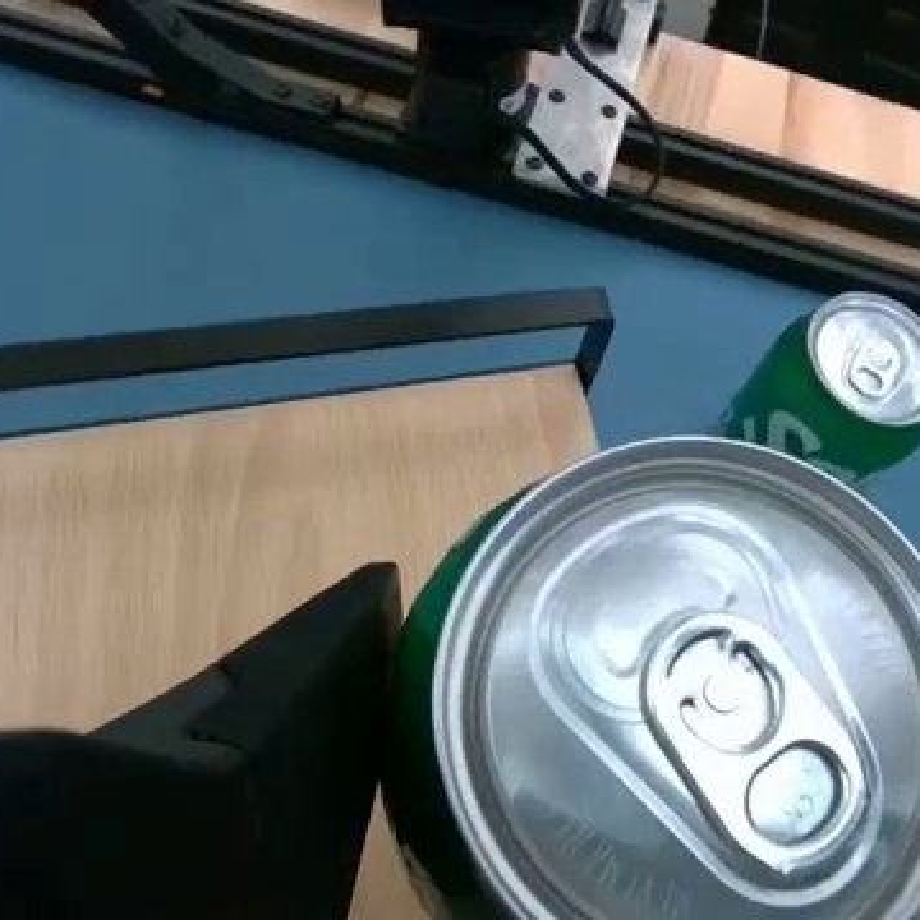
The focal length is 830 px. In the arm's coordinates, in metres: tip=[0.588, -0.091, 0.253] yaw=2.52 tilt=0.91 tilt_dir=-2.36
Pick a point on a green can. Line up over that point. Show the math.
Green can: pixel (691, 691)
Where the gripper would land: (662, 603)
Gap right in the image ≈ -0.004 m
Gap up in the image ≈ -0.017 m
Image right, in the arm's axes = (cos(yaw), sin(yaw)) = (cos(2.52), sin(2.52)) = (-0.813, 0.582)
Image up, in the arm's axes = (-sin(yaw), cos(yaw)) = (-0.582, -0.813)
Move = gap right · image right + gap up · image up = -0.004 · (-0.813, 0.582) + (-0.017) · (-0.582, -0.813) = (0.013, 0.011) m
New position = tip + move = (0.588, -0.091) + (0.013, 0.011) = (0.601, -0.080) m
Length of the move = √(0.013² + 0.011²) = 0.017 m
Lined up already (within 0.02 m)? 0.017 < 0.02, so yes
